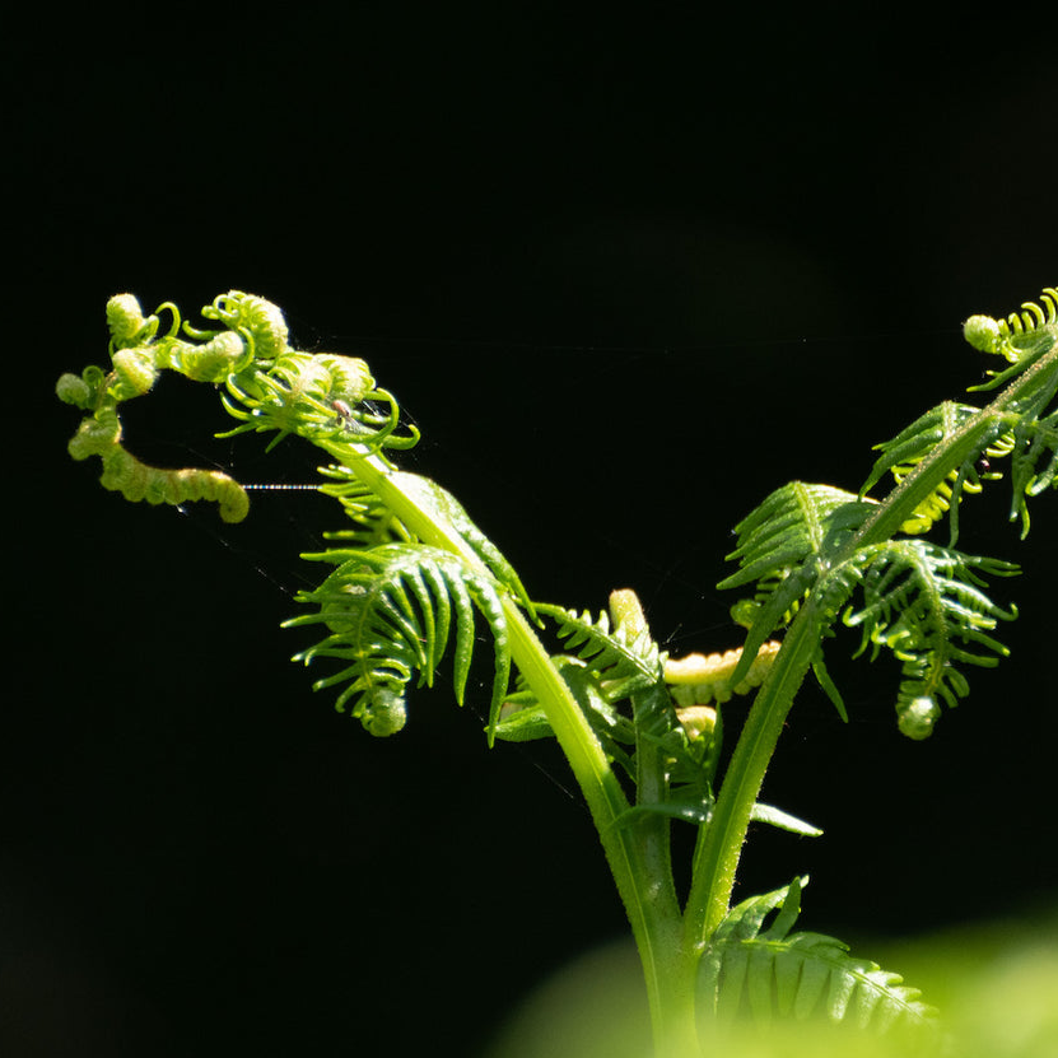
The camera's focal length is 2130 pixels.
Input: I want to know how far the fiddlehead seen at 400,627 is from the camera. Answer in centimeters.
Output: 23.0
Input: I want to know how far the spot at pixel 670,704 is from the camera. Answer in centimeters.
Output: 25.2
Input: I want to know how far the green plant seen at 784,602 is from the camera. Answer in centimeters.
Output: 24.0
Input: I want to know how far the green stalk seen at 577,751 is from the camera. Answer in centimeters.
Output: 24.6
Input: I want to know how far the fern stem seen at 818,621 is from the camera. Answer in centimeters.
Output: 23.3
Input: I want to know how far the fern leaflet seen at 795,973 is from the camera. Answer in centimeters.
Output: 22.7
